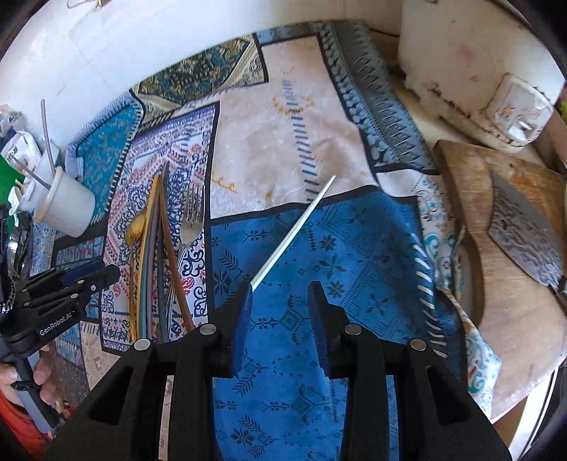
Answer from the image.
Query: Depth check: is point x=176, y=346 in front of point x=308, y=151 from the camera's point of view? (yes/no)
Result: yes
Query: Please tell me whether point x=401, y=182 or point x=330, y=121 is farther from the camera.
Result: point x=330, y=121
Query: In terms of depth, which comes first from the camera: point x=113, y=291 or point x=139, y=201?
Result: point x=113, y=291
